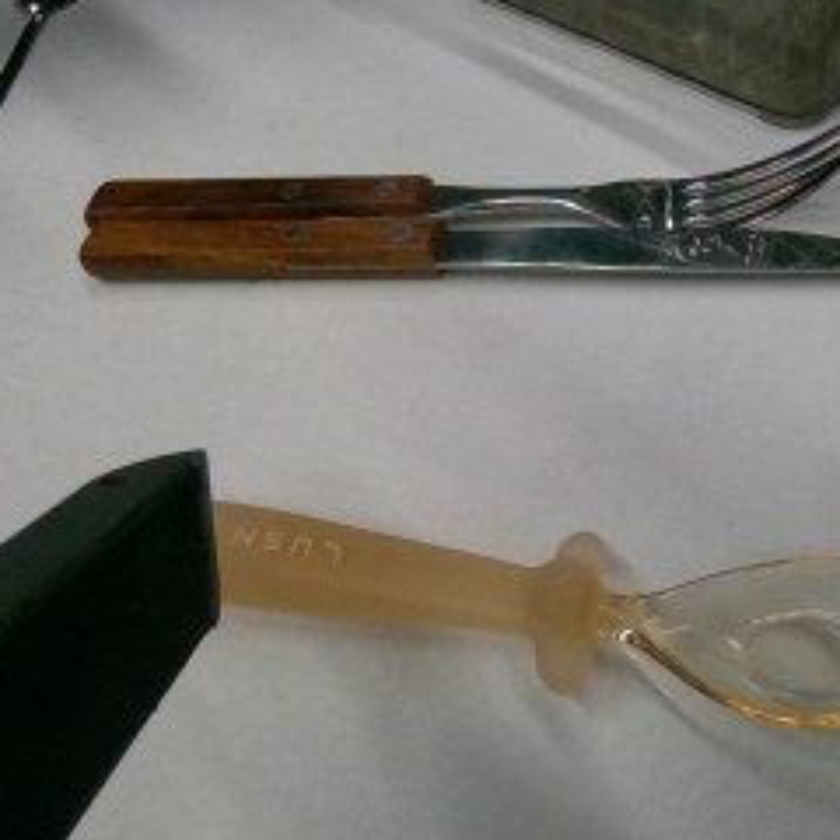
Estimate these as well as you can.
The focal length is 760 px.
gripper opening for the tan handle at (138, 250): 1.4 cm
